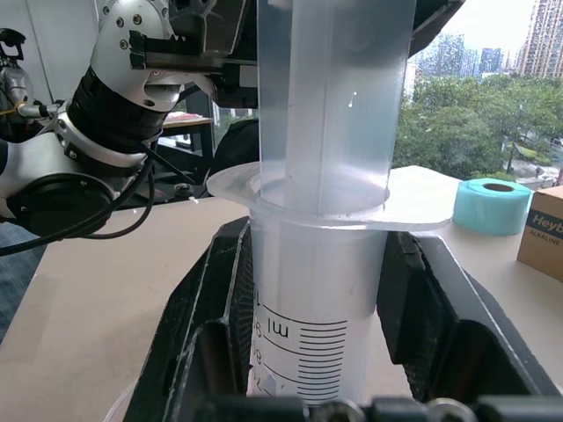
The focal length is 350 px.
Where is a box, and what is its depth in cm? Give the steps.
Location: (540, 252)
Edge pixels: (540, 191), (540, 270)
Apparent span = 270 − 191 = 79 px
True span ≈ 8.9 cm
Depth = focal length × true span / apparent span = 350 × 8.9 / 79 = 39.4 cm
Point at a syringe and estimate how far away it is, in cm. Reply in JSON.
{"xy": [313, 221], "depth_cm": 7.1}
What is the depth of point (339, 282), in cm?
7.7
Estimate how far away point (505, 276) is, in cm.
37.3
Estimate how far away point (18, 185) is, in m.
0.232
